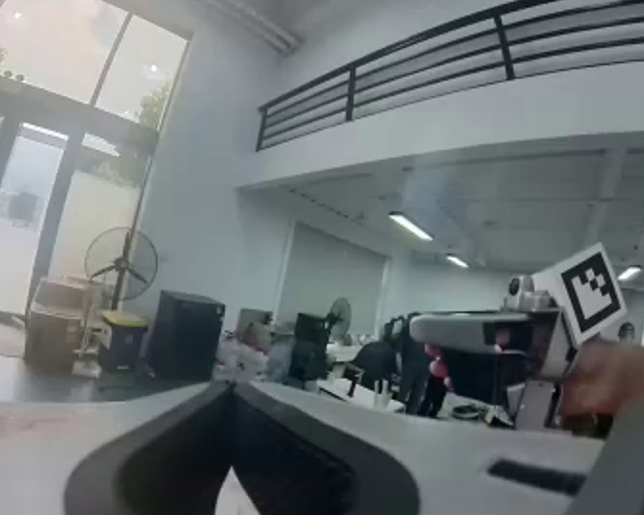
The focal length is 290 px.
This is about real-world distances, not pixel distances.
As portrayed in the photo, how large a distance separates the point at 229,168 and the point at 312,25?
2507mm

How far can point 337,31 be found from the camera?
326.7cm

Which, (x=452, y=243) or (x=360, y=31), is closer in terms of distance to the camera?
(x=360, y=31)

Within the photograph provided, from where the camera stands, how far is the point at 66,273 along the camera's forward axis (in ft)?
7.659

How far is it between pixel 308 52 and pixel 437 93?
2.282m

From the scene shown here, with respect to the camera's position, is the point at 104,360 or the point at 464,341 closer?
the point at 464,341

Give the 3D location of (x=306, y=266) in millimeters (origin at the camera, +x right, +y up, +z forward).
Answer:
(-246, -144, 4859)

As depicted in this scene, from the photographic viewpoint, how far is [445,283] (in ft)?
20.067

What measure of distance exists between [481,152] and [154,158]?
3.159 m

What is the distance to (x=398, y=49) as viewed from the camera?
2.524 metres

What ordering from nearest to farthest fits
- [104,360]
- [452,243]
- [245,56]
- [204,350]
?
[104,360] < [204,350] < [245,56] < [452,243]

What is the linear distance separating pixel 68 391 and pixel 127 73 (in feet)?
11.801

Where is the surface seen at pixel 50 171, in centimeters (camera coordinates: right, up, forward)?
(-283.6, 93.6, 211.1)

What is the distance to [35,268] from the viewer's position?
207.6cm

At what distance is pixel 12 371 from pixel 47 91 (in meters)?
2.977

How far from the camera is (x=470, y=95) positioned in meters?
1.847

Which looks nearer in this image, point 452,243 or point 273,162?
point 273,162

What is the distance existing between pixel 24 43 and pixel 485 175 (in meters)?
5.049

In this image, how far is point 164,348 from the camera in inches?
98.46

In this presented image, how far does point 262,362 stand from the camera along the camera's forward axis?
3192 mm

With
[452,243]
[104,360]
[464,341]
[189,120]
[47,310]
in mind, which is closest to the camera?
[464,341]

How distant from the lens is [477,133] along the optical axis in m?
1.782

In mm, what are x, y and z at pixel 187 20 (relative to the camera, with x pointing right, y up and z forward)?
(-1576, 3258, 2897)
